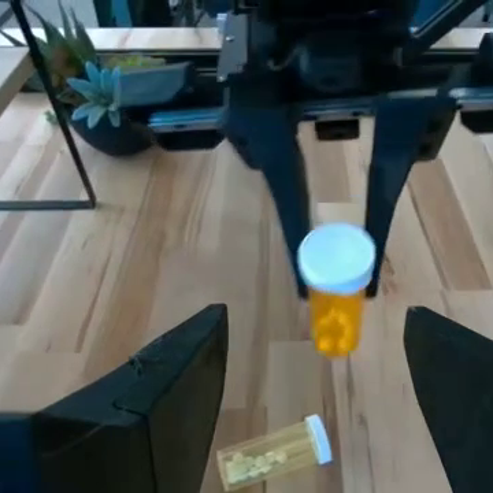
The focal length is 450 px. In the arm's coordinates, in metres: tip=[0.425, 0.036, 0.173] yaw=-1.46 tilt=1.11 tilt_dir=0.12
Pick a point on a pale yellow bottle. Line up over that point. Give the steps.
Pale yellow bottle: at (275, 452)
Spot straight below the gripper: below the picture
Gap right in the picture ≈ -0.018 m
Gap up in the picture ≈ 0.034 m
Picture right, in the arm's axes = (cos(yaw), sin(yaw)) = (cos(-1.46), sin(-1.46)) = (0.111, -0.994)
Picture up, in the arm's axes = (-sin(yaw), cos(yaw)) = (0.994, 0.111)
Move = gap right × picture right + gap up × picture up = -0.018 × (0.111, -0.994) + 0.034 × (0.994, 0.111) = (0.032, 0.022) m
Goal = tip + move = (0.425, 0.036) + (0.032, 0.022) = (0.457, 0.058) m
Length of the move = √(0.032² + 0.022²) = 0.039 m
Lined up before moving (within 0.02 m)? 0.039 ≥ 0.02, so no
